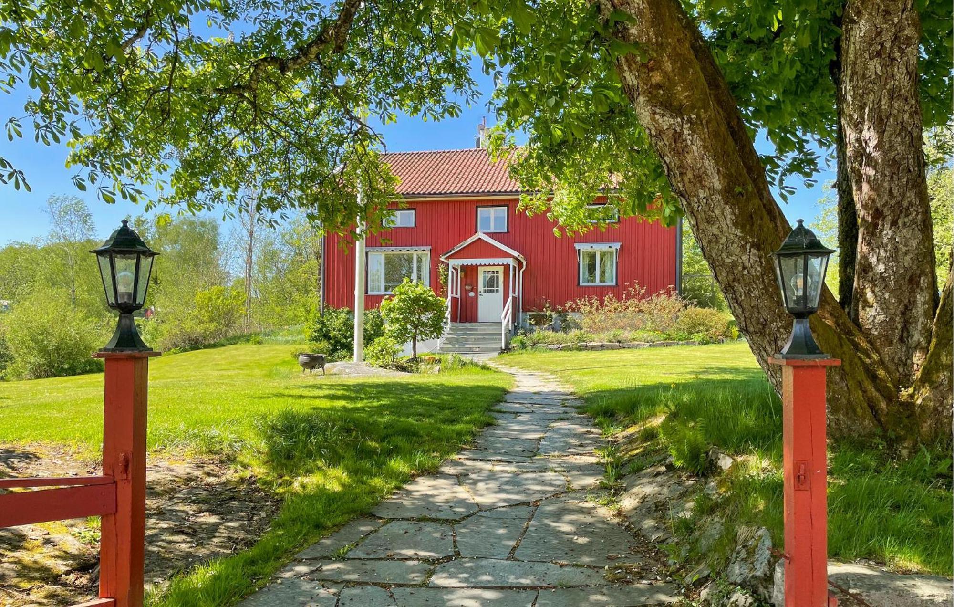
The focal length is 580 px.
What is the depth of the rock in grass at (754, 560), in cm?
266.4
